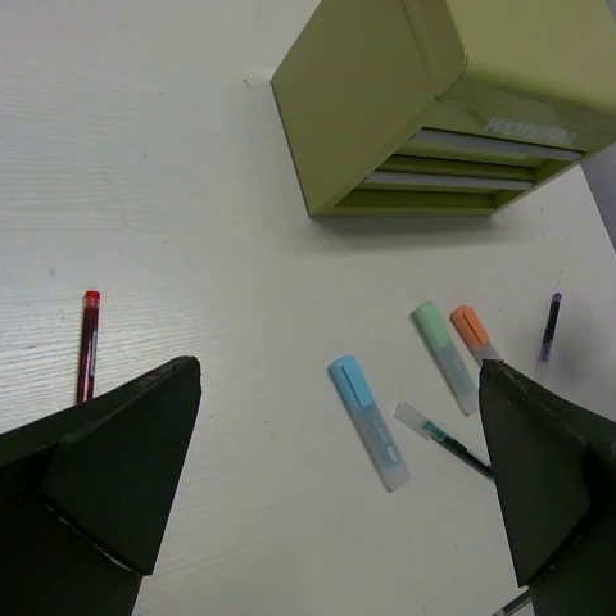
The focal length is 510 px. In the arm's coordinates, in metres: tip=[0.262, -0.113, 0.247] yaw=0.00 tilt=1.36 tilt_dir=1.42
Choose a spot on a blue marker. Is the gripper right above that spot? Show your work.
Blue marker: pixel (345, 371)
Going straight down, the gripper lands at: (142, 462)
Gap right in the picture ≈ 0.144 m
Gap up in the picture ≈ 0.084 m
Picture right, in the arm's axes = (cos(yaw), sin(yaw)) = (cos(0.00), sin(0.00)) = (1.000, 0.000)
Picture up, in the arm's axes = (-sin(yaw), cos(yaw)) = (0.000, 1.000)
Move = gap right · picture right + gap up · picture up = 0.144 · (1.000, 0.000) + 0.084 · (0.000, 1.000) = (0.144, 0.084) m
Target = tip + move = (0.262, -0.113) + (0.144, 0.084) = (0.406, -0.029) m
Distance to move = √(0.144² + 0.084²) = 0.167 m
Lined up (within 0.02 m)? 0.167 ≥ 0.02, so no
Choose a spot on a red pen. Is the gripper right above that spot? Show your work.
Red pen: pixel (91, 295)
Going straight down, the gripper lands at: (142, 462)
Gap right in the picture ≈ -0.053 m
Gap up in the picture ≈ 0.103 m
Picture right, in the arm's axes = (cos(yaw), sin(yaw)) = (cos(0.00), sin(0.00)) = (1.000, 0.000)
Picture up, in the arm's axes = (-sin(yaw), cos(yaw)) = (0.000, 1.000)
Move = gap right · picture right + gap up · picture up = -0.053 · (1.000, 0.000) + 0.103 · (0.000, 1.000) = (-0.053, 0.103) m
Target = tip + move = (0.262, -0.113) + (-0.053, 0.103) = (0.209, -0.010) m
Distance to move = √((-0.053)² + 0.103²) = 0.116 m
Lined up (within 0.02 m)? 0.116 ≥ 0.02, so no
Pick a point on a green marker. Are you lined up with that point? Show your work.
Green marker: pixel (429, 320)
Going straight down, the gripper lands at: (142, 462)
Gap right in the picture ≈ 0.237 m
Gap up in the picture ≈ 0.152 m
Picture right, in the arm's axes = (cos(yaw), sin(yaw)) = (cos(0.00), sin(0.00)) = (1.000, 0.000)
Picture up, in the arm's axes = (-sin(yaw), cos(yaw)) = (0.000, 1.000)
Move = gap right · picture right + gap up · picture up = 0.237 · (1.000, 0.000) + 0.152 · (0.000, 1.000) = (0.237, 0.152) m
Target = tip + move = (0.262, -0.113) + (0.237, 0.152) = (0.499, 0.039) m
Distance to move = √(0.237² + 0.152²) = 0.282 m
Lined up (within 0.02 m)? 0.282 ≥ 0.02, so no
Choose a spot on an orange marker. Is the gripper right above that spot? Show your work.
Orange marker: pixel (465, 320)
Going straight down, the gripper lands at: (142, 462)
Gap right in the picture ≈ 0.289 m
Gap up in the picture ≈ 0.166 m
Picture right, in the arm's axes = (cos(yaw), sin(yaw)) = (cos(0.00), sin(0.00)) = (1.000, 0.000)
Picture up, in the arm's axes = (-sin(yaw), cos(yaw)) = (0.000, 1.000)
Move = gap right · picture right + gap up · picture up = 0.289 · (1.000, 0.000) + 0.166 · (0.000, 1.000) = (0.289, 0.166) m
Target = tip + move = (0.262, -0.113) + (0.289, 0.166) = (0.551, 0.053) m
Distance to move = √(0.289² + 0.166²) = 0.333 m
Lined up (within 0.02 m)? 0.333 ≥ 0.02, so no
